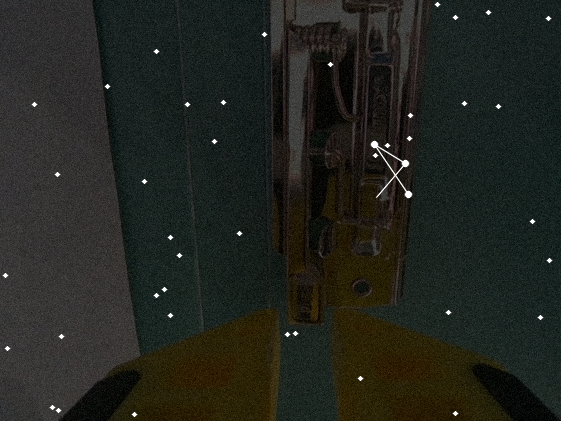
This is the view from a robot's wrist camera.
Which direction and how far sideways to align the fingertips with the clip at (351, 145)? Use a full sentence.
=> The left-right offset of the clip at (351, 145) with respect to the end effector is 1.0 cm to the right.
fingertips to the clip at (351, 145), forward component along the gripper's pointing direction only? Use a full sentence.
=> Counting only the direction the gripper points, the clip at (351, 145) is ahead of the jaw tips by 1.0 cm.
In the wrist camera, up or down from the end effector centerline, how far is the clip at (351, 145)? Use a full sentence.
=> For the arm to point straight at the clip at (351, 145), its up/down shift in the gripper's own frame is 4.3 cm up.
